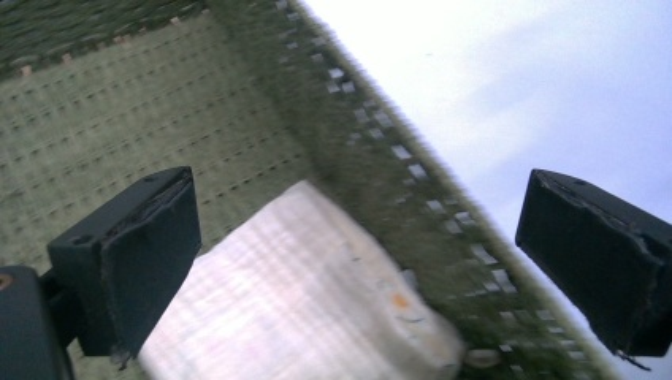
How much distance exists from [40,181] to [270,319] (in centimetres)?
19.3

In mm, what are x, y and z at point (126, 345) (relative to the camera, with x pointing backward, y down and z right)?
(-65, 29, -40)

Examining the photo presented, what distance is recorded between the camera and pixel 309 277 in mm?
206

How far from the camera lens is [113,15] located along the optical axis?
28.2 cm

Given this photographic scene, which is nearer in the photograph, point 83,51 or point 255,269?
point 255,269

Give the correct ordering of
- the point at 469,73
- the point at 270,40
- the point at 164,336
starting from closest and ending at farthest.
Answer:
1. the point at 164,336
2. the point at 270,40
3. the point at 469,73

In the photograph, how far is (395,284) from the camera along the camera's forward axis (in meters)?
0.200

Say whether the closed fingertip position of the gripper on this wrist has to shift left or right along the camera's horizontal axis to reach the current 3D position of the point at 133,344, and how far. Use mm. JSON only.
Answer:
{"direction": "left", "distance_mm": 49}

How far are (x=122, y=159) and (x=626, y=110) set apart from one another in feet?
1.413

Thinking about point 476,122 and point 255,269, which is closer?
point 255,269

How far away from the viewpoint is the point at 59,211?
0.763 feet

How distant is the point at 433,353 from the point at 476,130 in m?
0.186

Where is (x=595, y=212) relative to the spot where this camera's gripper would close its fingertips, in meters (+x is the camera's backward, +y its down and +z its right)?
(0.042, 0.003, 0.043)

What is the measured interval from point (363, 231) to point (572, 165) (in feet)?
0.651

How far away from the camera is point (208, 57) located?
295mm

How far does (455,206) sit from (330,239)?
0.304 feet

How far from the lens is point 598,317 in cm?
6.9

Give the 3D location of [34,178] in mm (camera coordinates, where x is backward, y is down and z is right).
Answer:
(-240, -9, -213)

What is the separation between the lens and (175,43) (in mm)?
298

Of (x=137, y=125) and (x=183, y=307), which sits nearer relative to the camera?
(x=183, y=307)

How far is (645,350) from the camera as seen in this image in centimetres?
6.3

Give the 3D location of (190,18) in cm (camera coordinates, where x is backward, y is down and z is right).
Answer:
(-31.1, -15.7, -13.2)

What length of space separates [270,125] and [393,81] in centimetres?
11.7

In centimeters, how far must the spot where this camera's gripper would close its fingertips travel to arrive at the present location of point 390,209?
8.0

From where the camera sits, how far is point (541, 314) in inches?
4.92

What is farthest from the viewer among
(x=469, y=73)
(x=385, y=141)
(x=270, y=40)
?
(x=469, y=73)

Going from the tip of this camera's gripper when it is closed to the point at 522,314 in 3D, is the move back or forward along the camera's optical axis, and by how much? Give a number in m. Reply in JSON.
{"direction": "forward", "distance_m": 0.023}
